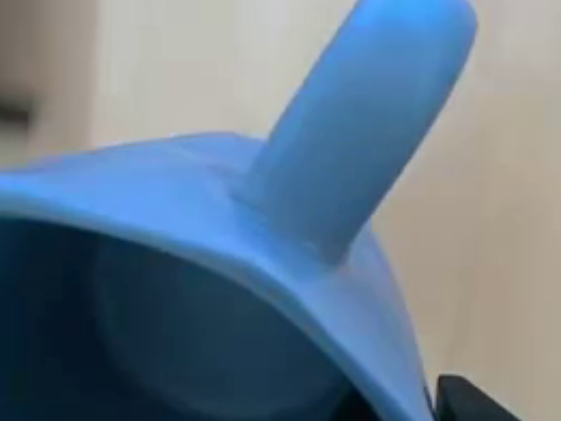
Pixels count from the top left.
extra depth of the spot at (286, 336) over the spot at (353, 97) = 2.4 inches
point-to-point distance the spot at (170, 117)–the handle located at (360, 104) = 7.3 inches
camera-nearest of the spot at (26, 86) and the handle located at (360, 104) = the handle located at (360, 104)
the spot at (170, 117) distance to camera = 10.2 inches
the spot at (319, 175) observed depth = 3.2 inches
